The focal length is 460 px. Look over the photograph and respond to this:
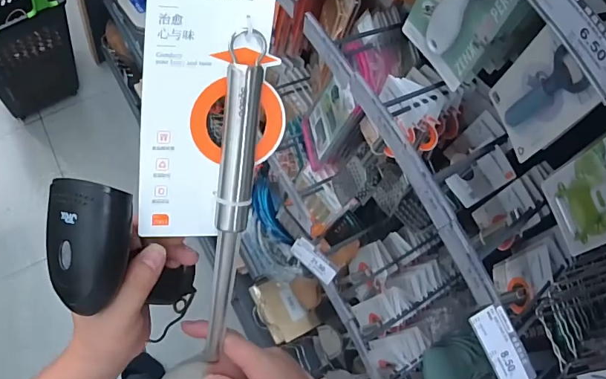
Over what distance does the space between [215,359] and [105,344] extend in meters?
0.098

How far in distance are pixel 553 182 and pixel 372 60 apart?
0.302 meters

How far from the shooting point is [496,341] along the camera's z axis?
1.494ft

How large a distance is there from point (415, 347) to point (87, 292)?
2.530 ft

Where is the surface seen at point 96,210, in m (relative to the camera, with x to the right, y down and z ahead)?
(-0.128, 0.012, 0.264)

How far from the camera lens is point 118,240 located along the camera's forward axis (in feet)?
0.879

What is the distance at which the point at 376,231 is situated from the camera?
962mm

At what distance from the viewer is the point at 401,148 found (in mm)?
520

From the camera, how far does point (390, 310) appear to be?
0.910m

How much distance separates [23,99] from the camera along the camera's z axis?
1.513 m

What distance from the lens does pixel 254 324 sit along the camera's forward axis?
4.606ft

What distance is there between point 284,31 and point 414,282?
0.573 metres

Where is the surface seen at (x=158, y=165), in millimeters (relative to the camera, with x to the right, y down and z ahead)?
(-90, -16, 277)

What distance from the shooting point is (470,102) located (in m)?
0.690

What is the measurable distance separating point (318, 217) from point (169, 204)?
0.695 metres

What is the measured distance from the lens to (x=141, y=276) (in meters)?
0.287

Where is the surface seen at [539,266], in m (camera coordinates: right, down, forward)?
(0.342, 0.095, 0.577)
